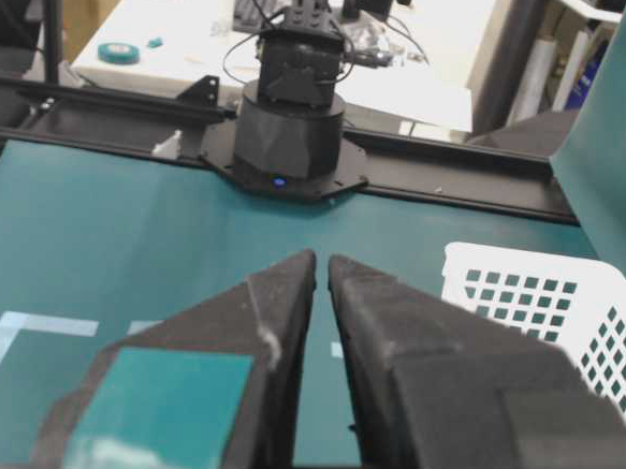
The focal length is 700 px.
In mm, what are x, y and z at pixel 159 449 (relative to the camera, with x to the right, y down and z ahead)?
(-17, 24, 78)

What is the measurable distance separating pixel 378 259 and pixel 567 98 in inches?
91.57

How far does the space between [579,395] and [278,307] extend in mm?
48

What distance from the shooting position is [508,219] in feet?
2.742

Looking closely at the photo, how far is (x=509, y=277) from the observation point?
587 mm

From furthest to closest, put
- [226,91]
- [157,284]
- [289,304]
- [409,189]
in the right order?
[226,91], [409,189], [157,284], [289,304]

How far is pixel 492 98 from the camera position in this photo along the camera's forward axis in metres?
2.735

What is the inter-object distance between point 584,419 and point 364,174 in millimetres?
771

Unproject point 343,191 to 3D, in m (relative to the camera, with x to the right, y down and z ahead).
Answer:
(0.035, -0.049, 0.804)

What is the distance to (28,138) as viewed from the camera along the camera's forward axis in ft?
2.626

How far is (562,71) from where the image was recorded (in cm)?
298.4

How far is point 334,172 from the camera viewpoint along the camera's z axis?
82.8 cm

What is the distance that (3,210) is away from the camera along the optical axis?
2.217 feet

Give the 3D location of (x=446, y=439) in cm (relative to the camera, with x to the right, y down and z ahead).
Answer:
(1.5, 2.3, 7.7)

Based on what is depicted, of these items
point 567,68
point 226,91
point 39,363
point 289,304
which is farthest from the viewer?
point 567,68

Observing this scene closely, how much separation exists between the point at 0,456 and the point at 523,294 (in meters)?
0.415

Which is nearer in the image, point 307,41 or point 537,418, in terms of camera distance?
point 537,418

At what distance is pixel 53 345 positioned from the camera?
0.536 meters

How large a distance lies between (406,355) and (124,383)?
3.5 centimetres

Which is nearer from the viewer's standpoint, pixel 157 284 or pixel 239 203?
pixel 157 284

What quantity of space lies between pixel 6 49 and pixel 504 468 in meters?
2.090

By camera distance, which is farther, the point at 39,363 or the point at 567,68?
the point at 567,68

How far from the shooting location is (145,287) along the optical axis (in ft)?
2.017
